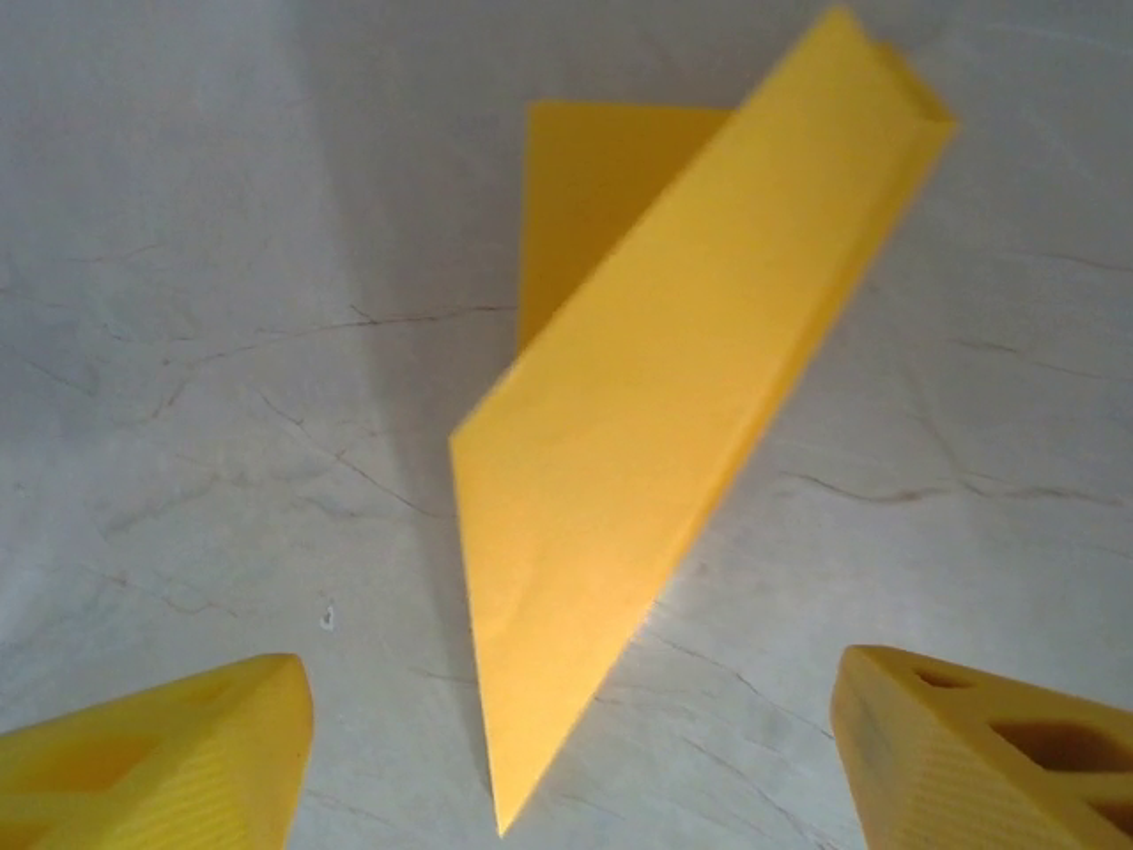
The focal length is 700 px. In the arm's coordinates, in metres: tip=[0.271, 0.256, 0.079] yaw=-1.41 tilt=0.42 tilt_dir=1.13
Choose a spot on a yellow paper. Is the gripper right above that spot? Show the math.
Yellow paper: pixel (599, 452)
Going straight down, the gripper lands at: (667, 532)
Offset right in the image ≈ -0.011 m
Offset up in the image ≈ 0.019 m
Image right, in the arm's axes = (cos(yaw), sin(yaw)) = (cos(-1.41), sin(-1.41)) = (0.160, -0.987)
Image up, in the arm's axes = (-sin(yaw), cos(yaw)) = (0.987, 0.160)
Move = offset right × image right + offset up × image up = -0.011 × (0.160, -0.987) + 0.019 × (0.987, 0.160) = (0.017, 0.014) m
Goal = tip + move = (0.271, 0.256) + (0.017, 0.014) = (0.288, 0.270) m
Distance to move = √(0.017² + 0.014²) = 0.022 m
Lined up (within 0.02 m)? 0.022 ≥ 0.02, so no
